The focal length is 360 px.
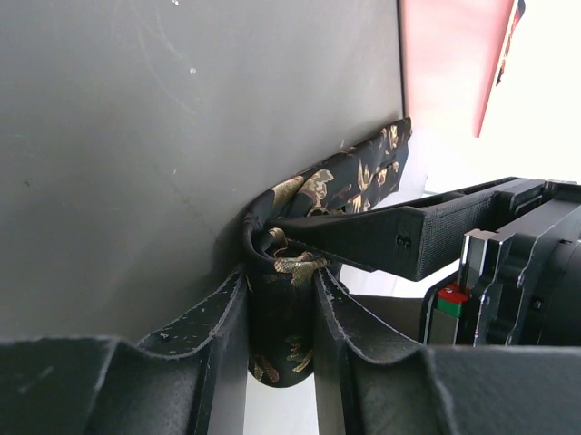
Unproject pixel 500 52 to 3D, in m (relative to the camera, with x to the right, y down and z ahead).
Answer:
(0.170, -0.136, 0.284)

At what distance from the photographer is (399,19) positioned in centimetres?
30.0

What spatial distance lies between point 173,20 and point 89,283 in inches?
2.89

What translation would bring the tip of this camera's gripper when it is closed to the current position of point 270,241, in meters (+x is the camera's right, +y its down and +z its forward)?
(-0.004, -0.012, -0.006)

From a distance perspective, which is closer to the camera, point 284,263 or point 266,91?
point 284,263

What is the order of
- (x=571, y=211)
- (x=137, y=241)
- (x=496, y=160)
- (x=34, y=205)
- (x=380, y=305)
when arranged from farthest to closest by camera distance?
(x=496, y=160), (x=380, y=305), (x=571, y=211), (x=137, y=241), (x=34, y=205)

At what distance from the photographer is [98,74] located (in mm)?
81

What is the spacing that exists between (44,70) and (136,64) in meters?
0.023

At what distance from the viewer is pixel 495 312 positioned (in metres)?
0.104

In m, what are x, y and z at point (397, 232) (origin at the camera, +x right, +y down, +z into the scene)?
(0.034, 0.004, 0.113)

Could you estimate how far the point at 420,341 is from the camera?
113mm

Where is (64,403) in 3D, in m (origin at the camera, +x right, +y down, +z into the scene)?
(-0.019, 0.016, 0.030)

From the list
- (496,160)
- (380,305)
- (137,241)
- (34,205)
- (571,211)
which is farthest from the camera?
(496,160)

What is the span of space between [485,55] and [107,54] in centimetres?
31.0

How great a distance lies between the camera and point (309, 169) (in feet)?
0.646

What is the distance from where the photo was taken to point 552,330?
10.6 cm

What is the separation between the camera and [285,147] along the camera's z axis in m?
0.169

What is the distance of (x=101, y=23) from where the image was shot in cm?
7.9

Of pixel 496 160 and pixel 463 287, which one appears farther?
pixel 496 160

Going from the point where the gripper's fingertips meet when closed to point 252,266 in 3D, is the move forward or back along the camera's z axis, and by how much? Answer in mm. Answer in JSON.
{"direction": "back", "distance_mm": 28}

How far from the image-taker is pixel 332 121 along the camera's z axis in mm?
216

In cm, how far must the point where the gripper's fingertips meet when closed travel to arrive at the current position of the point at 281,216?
2.7

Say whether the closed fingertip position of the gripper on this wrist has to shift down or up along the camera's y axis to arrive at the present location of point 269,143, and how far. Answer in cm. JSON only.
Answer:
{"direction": "up", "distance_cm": 5.4}

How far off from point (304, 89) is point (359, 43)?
3.31 inches

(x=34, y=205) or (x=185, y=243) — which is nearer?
(x=34, y=205)

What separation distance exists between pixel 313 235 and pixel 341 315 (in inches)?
2.09
